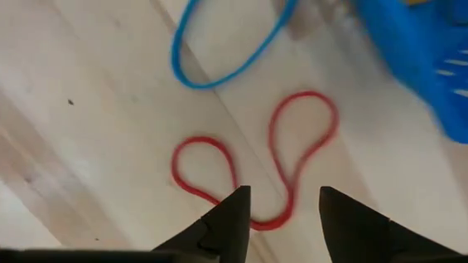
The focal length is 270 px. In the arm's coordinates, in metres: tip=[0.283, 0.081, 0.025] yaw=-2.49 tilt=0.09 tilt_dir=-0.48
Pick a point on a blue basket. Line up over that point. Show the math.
Blue basket: at (451, 41)
Going straight down, the gripper lands at: (283, 165)
Error right in the image: about 0.074 m
Error up in the image: about 0.062 m
Image right, in the arm's axes = (cos(yaw), sin(yaw)) = (cos(-2.49), sin(-2.49)) = (-0.795, -0.606)
Image up, in the arm's axes = (-sin(yaw), cos(yaw)) = (0.606, -0.795)
Move = error right * image right + error up * image up = 0.074 * (-0.795, -0.606) + 0.062 * (0.606, -0.795) = (-0.021, -0.094) m
New position = tip + move = (0.283, 0.081) + (-0.021, -0.094) = (0.262, -0.013) m
Distance to move = sqrt((-0.021)^2 + (-0.094)^2) = 0.096 m
Lined up before moving (within 0.02 m)? 0.096 >= 0.02, so no
